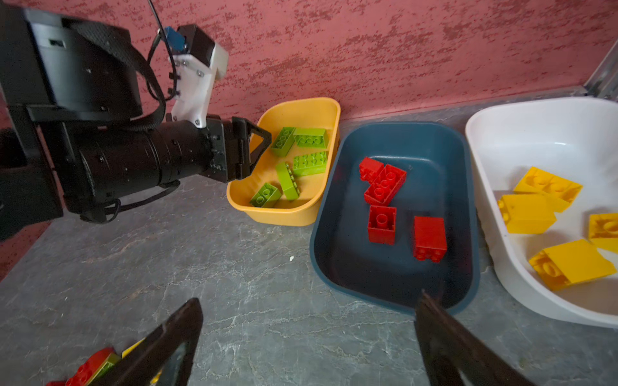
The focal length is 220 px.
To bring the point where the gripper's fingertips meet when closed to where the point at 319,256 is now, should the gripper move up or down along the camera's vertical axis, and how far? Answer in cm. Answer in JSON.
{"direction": "down", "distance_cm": 2.8}

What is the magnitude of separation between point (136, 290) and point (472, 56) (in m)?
0.676

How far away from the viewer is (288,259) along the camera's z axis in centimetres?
32.1

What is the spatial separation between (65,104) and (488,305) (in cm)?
39.8

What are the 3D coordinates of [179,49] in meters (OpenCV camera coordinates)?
(-0.126, -0.130, 0.218)

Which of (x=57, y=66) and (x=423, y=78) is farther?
(x=423, y=78)

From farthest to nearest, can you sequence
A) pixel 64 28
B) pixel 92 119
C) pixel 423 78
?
pixel 423 78, pixel 92 119, pixel 64 28

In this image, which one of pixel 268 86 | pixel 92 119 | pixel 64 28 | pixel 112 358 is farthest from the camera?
pixel 268 86

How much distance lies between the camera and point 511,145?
12.59 inches

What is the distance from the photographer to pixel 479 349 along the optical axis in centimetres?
6.5

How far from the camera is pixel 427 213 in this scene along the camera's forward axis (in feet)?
0.986

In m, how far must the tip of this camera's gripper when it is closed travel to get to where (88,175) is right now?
0.179

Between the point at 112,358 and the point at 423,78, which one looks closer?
the point at 112,358

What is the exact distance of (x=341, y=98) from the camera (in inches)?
18.11

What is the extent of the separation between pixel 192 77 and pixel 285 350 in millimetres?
307

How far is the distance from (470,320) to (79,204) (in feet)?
1.216

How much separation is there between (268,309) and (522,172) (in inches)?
15.20

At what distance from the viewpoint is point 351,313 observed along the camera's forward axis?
0.261 m

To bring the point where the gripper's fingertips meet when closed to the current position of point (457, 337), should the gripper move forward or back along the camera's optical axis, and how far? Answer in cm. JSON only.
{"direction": "back", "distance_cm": 2.4}

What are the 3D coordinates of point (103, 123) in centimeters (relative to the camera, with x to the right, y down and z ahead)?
(-14.6, -4.4, 15.7)

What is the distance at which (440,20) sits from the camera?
0.337m

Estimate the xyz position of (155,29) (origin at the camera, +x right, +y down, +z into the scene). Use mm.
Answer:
(-274, -272, 399)

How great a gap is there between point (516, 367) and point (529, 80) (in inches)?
17.22

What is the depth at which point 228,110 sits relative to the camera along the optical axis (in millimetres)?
519

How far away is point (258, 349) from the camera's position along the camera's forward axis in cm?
26.6

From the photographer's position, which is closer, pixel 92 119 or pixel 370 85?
pixel 92 119

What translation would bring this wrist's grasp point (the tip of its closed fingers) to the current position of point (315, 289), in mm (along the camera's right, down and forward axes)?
(15, 76, 193)
